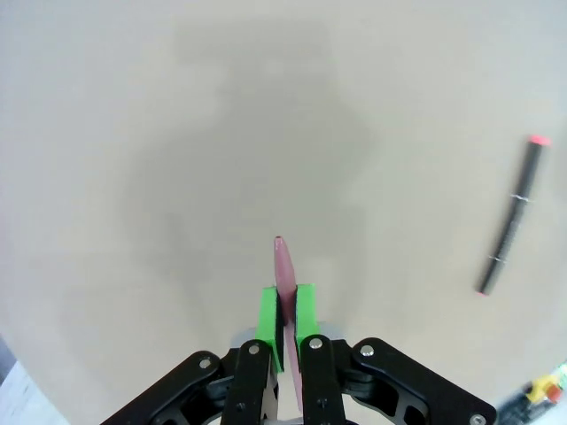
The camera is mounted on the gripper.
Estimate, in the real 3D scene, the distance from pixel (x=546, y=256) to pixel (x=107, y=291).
About 14.8 in apart.
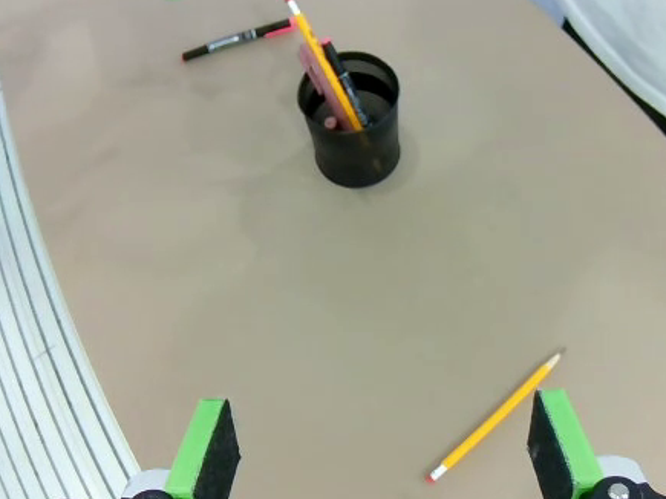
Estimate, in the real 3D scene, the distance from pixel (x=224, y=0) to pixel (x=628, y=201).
About 20.1 in apart.
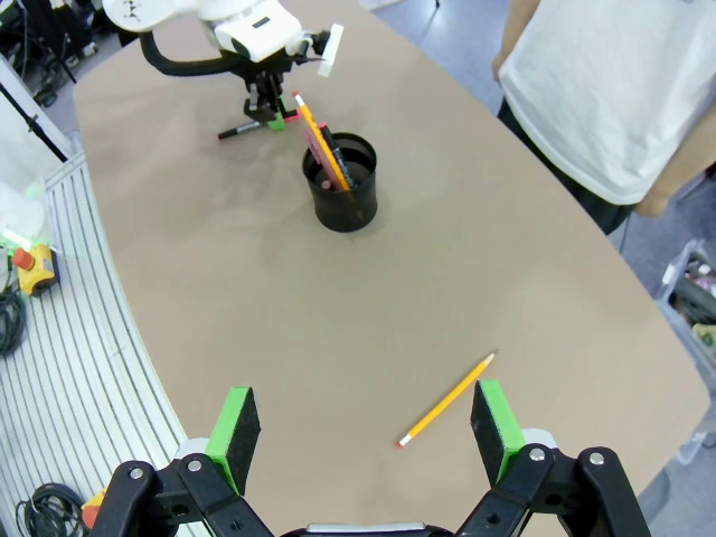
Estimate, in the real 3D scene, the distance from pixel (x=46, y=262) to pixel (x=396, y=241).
About 26.8 in apart.
